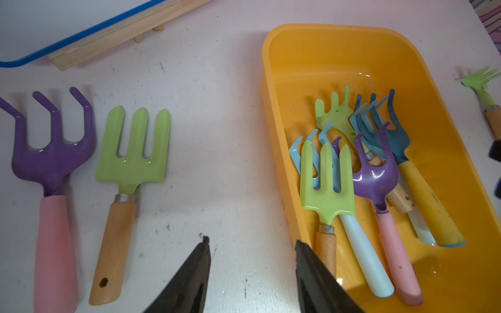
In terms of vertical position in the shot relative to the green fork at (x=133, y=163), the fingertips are further down.
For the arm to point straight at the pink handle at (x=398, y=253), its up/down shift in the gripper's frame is 4.4 in down.
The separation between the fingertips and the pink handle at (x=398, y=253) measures 8.9 in.
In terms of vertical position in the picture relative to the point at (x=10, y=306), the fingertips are further up.
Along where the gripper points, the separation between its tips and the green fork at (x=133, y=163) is 4.4 in.
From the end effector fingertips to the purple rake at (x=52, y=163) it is 9.0 in.
